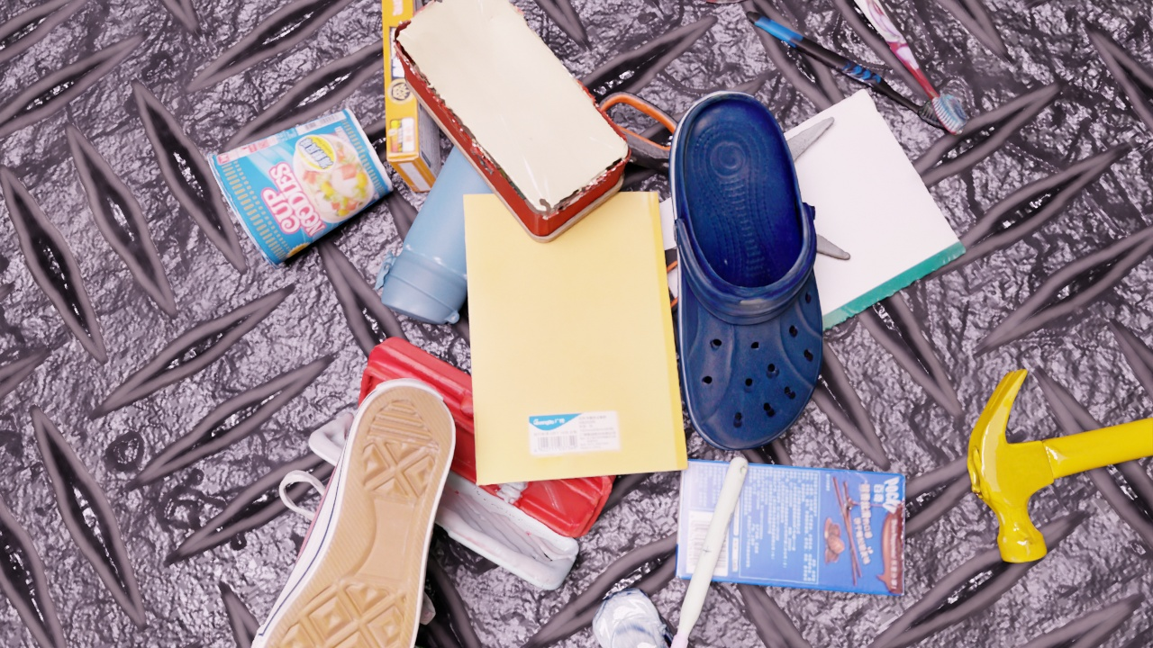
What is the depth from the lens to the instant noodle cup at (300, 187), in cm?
63.2
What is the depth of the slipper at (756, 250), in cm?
56.7
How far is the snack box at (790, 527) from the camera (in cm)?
59.2
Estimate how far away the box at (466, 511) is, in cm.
57.8
